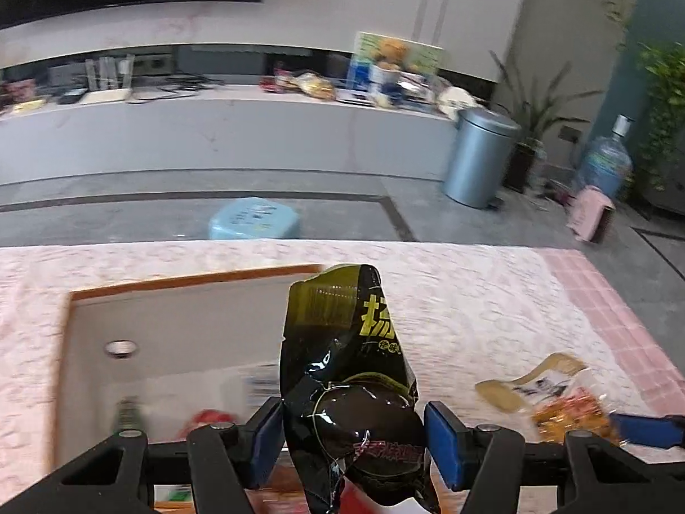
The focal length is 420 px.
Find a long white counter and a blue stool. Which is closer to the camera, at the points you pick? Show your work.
Long white counter: at (188, 130), depth ≈ 144.8 cm
Blue stool: at (253, 217), depth ≈ 109.0 cm
Depths: 109.0 < 144.8
Closer: blue stool
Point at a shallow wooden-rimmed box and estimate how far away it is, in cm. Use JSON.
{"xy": [177, 339], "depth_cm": 34.4}
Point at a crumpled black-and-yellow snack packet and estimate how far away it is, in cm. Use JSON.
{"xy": [350, 390], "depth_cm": 14.3}
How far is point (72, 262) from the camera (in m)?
0.46
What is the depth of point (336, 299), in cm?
14.1
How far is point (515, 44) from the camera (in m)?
1.72
